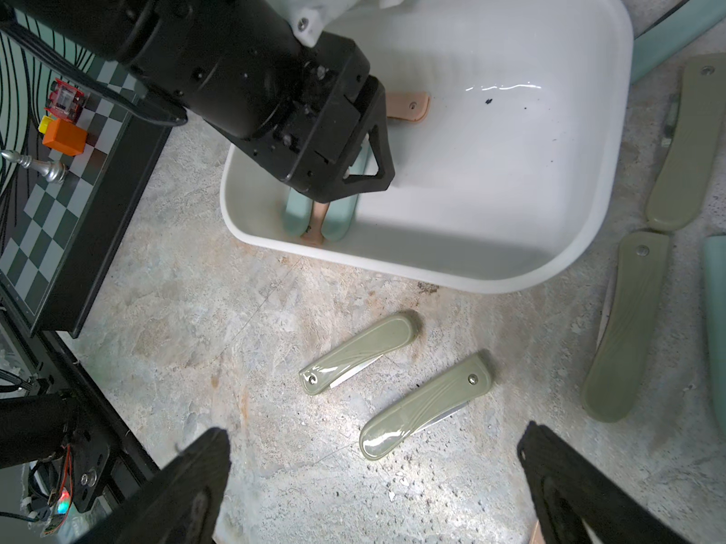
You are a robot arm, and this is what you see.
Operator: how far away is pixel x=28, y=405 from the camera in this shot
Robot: 32 centimetres.
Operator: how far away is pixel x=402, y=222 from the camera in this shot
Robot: 23 centimetres.
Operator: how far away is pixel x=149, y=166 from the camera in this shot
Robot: 38 centimetres.
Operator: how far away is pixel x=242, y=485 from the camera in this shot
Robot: 25 centimetres.
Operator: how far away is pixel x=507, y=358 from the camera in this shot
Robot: 19 centimetres.
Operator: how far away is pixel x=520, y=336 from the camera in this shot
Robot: 19 centimetres.
